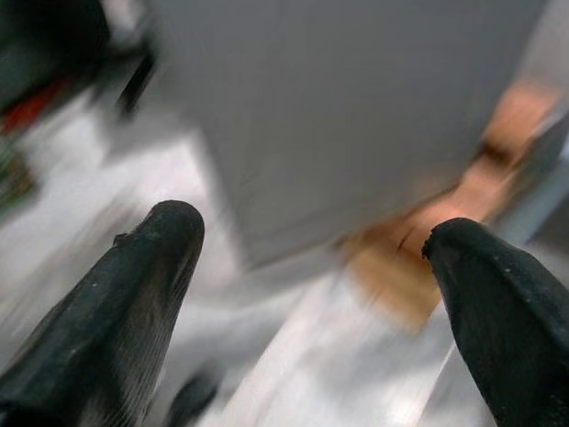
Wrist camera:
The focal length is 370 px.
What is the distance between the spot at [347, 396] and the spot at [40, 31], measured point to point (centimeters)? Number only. 102.4
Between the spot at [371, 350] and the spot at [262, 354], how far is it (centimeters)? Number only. 22.2
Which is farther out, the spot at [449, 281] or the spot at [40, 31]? spot at [40, 31]
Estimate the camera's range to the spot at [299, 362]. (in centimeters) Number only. 74.6
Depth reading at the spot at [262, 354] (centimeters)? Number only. 76.6
